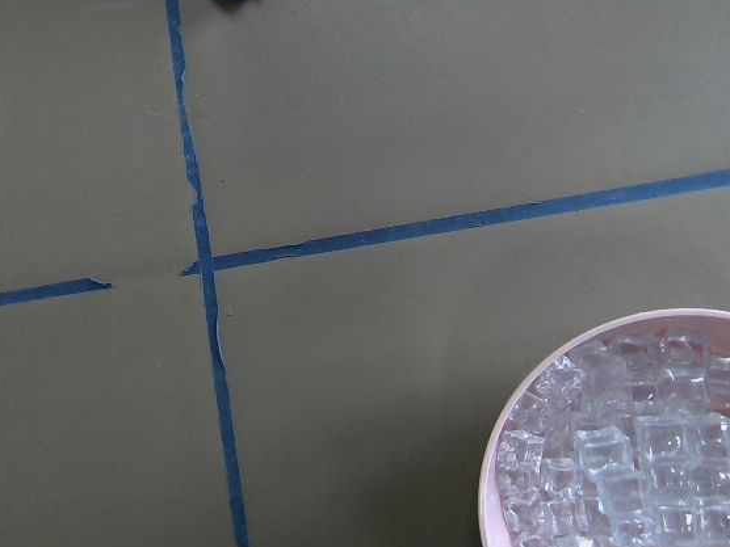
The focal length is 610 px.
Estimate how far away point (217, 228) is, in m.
0.437
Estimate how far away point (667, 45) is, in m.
0.391
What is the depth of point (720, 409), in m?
0.332
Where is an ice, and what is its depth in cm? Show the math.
Location: (604, 451)
Endpoints: (579, 456), (629, 442)
Apparent span = √((629 - 579)² + (456 - 442)²) = 52 px
Physical span ≈ 2.8 cm
Distance = focal length × physical span / apparent span = 610 × 2.8 / 52 = 32.8 cm
